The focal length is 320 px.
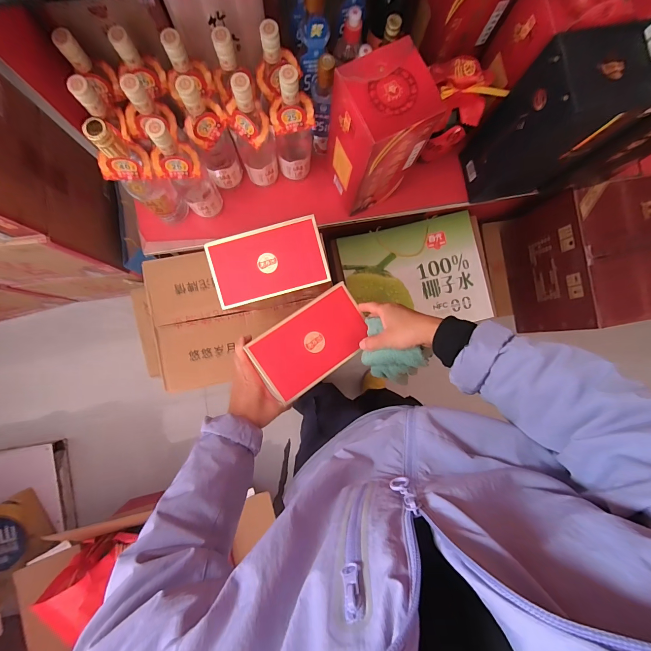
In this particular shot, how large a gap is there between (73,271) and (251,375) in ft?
2.440

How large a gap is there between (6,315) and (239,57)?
50.39 inches

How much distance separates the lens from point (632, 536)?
0.156 meters

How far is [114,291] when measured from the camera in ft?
4.059

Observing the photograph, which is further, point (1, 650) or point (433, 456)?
point (1, 650)

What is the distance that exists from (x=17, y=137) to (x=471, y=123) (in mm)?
877

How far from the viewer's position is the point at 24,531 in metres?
1.040

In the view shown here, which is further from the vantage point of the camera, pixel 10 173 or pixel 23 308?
pixel 23 308

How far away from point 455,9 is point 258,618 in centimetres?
86.2

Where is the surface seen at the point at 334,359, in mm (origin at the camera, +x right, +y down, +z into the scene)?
(14, 55, 499)

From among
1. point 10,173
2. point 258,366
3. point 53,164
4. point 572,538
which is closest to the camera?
point 572,538

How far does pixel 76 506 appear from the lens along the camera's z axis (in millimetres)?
1220

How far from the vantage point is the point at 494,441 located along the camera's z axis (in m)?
0.329

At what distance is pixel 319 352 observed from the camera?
19.44 inches

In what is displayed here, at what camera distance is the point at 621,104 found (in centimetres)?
49.6

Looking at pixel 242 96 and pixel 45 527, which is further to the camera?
pixel 45 527

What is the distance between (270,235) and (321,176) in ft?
1.074

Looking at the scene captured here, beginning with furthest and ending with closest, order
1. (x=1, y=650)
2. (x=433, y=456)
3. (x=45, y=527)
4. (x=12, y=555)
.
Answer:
(x=45, y=527) > (x=12, y=555) > (x=1, y=650) > (x=433, y=456)

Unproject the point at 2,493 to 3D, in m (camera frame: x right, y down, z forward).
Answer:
(-1.155, 0.602, 1.116)

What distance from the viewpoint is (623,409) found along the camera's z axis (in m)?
0.264

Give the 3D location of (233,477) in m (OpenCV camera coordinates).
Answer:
(-0.119, 0.197, 0.403)

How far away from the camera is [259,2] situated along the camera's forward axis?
48.1cm

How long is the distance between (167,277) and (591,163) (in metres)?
0.968
